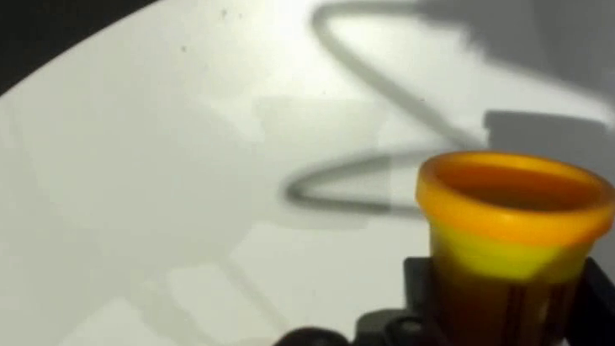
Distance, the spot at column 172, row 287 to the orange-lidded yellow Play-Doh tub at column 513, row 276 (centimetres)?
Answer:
22.1 cm
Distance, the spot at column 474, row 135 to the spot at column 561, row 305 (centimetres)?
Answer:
14.1 cm
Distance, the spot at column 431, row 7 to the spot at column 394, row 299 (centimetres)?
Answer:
13.9 cm
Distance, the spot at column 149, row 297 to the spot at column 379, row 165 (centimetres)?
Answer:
13.9 cm
